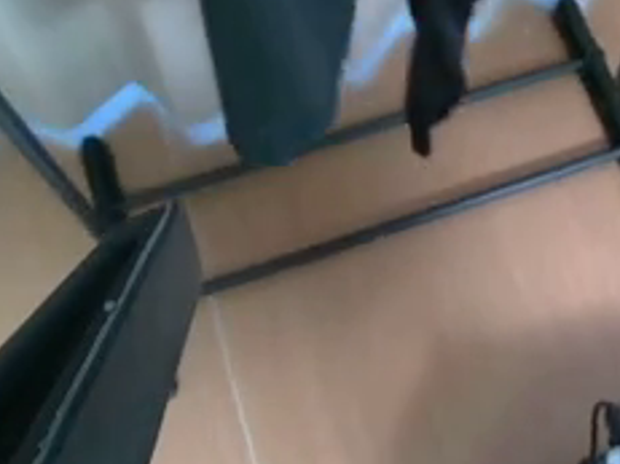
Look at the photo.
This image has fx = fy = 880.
Q1. how far away is pixel (484,403) from the camera in this shot
(in meters) A rough figure will do. Tell me briefly.
A1. Looks like 1.2 meters.

Q2. From this vantage point, how far off is pixel (567,73) in meters? A rough figure will do. Tell me briefly.
A2. The camera is 1.4 meters from pixel (567,73).

Q3. How far away does pixel (618,28) sit from the point where this was shot in meters? A rough figure will do. Tell me briefly.
A3. About 1.4 meters.

Q4. Let me know the depth of pixel (535,197). (in meters) A rough figure will do. Tell me briefly.
A4. 1.3 meters or so.

Q5. What is the depth value of pixel (417,438) in meters? A rough figure will do. Tell me briefly.
A5. 1.2 meters from the camera.

Q6. Quick one: depth of pixel (479,143) in meters? A rough figure will do. Tell me briefly.
A6. The depth is 1.3 meters.

